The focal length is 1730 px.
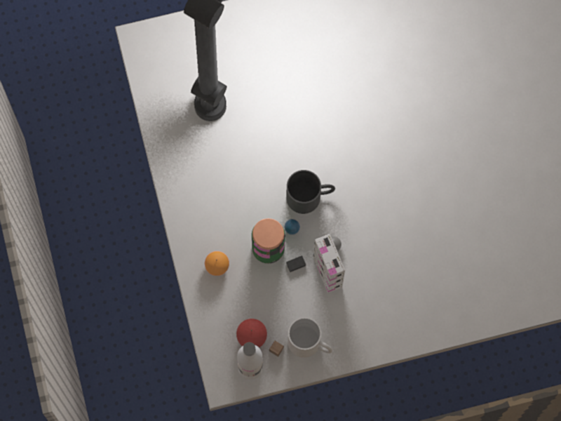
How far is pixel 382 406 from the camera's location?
16.151 feet

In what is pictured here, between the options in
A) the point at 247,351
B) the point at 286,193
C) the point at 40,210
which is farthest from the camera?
the point at 40,210

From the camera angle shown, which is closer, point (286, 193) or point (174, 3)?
point (286, 193)

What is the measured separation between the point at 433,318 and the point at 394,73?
2.144 ft

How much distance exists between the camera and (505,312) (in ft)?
14.11

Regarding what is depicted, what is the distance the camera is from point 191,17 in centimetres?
385.5

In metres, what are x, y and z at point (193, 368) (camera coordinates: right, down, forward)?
(-0.248, 0.450, 4.951)

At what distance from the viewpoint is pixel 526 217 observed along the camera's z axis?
4.37 meters

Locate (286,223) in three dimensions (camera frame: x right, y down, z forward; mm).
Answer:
(15, 32, 4329)

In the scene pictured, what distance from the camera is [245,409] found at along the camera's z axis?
16.136 ft

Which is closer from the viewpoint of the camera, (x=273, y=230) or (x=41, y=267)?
(x=273, y=230)

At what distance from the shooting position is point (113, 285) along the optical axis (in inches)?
197.56

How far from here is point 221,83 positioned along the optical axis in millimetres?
4310

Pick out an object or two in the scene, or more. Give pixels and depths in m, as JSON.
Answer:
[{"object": "bottle", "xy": [249, 361], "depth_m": 4.091}, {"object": "mug", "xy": [306, 338], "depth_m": 4.276}]

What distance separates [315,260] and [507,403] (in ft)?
2.06

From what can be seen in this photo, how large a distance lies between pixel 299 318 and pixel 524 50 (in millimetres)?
948

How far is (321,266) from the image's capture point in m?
4.24

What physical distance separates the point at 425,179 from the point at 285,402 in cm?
89.0
